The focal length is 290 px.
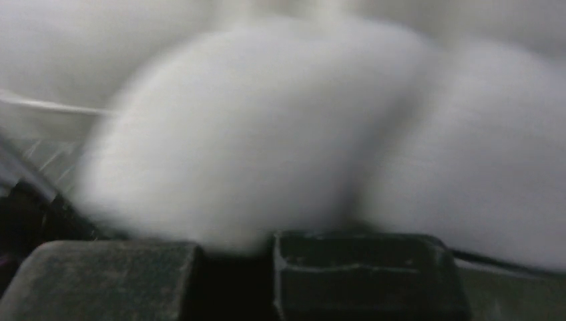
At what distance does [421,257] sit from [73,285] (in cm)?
3.9

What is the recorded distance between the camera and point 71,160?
412mm

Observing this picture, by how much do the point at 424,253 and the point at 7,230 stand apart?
44.9 cm

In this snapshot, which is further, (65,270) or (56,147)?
(56,147)

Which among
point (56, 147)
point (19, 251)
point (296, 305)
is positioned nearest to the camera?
point (296, 305)

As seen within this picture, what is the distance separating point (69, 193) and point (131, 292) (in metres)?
0.451

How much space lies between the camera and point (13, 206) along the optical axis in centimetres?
33.6

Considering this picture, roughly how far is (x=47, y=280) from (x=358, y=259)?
3.4 centimetres

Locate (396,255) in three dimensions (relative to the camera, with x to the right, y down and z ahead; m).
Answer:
(0.012, 0.011, 0.033)

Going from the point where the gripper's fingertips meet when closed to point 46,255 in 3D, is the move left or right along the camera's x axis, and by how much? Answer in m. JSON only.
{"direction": "left", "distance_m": 0.022}

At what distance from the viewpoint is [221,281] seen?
4.8 cm

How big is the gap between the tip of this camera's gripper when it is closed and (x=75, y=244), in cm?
11.7

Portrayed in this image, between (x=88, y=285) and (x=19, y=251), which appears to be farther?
(x=19, y=251)

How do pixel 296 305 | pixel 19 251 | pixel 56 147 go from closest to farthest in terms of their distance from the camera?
pixel 296 305 → pixel 19 251 → pixel 56 147

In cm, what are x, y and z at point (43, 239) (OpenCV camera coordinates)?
(-30.1, 9.9, 35.1)

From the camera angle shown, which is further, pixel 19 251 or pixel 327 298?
pixel 19 251

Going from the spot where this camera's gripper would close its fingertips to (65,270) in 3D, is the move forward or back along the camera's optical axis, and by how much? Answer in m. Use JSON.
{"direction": "back", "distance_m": 0.117}

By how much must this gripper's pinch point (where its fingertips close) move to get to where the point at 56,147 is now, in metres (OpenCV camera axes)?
(-0.348, -0.036, 0.287)

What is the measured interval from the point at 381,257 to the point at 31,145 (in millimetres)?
605

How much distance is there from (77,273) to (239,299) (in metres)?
0.032

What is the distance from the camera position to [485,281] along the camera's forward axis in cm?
20.3

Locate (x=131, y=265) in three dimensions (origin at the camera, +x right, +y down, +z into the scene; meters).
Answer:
(-0.018, 0.012, 0.032)

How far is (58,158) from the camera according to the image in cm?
42.4

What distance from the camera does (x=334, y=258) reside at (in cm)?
3.3

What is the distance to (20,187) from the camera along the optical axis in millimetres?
395

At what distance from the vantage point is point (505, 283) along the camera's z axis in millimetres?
199

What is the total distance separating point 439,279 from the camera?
31 mm
